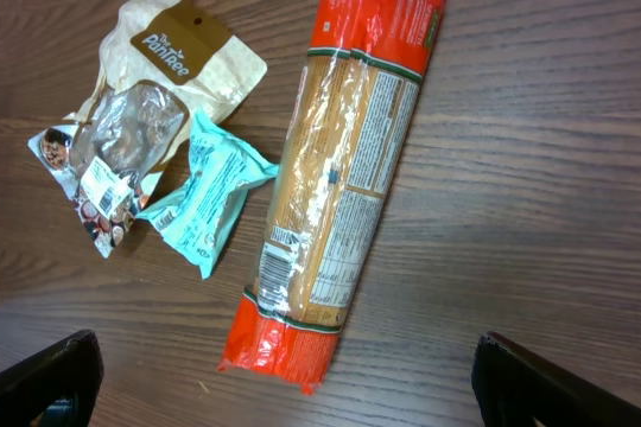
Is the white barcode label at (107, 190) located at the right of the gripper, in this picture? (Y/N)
N

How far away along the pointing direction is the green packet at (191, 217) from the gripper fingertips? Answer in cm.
21 cm

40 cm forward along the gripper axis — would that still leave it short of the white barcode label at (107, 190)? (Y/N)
N

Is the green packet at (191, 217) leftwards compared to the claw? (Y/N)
Y

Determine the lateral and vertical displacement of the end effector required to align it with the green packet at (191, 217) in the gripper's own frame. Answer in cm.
8 cm left, 7 cm down

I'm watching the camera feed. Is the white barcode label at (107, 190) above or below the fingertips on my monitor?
above

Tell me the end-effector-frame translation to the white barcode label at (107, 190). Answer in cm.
17 cm left, 6 cm down, 26 cm forward

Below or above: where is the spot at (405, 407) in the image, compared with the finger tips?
below

